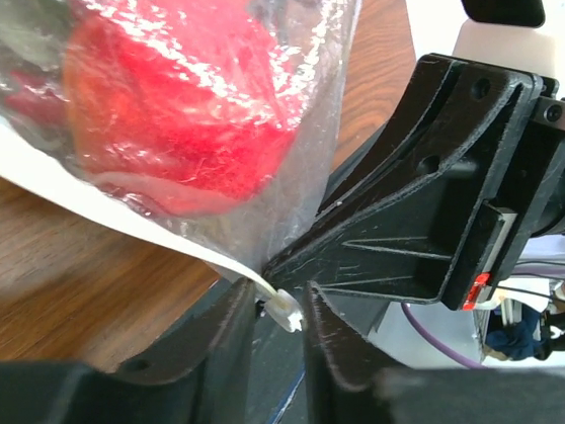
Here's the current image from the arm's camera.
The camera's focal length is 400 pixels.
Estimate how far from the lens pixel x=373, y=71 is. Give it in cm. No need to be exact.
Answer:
43 cm.
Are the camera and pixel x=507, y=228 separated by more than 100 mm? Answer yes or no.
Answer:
Yes.
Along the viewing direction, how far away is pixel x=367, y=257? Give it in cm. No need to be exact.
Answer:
16 cm.
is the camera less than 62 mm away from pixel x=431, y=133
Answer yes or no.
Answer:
No.
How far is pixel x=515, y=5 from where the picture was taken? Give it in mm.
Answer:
154 mm.
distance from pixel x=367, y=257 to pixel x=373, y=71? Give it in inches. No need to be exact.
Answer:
13 in.
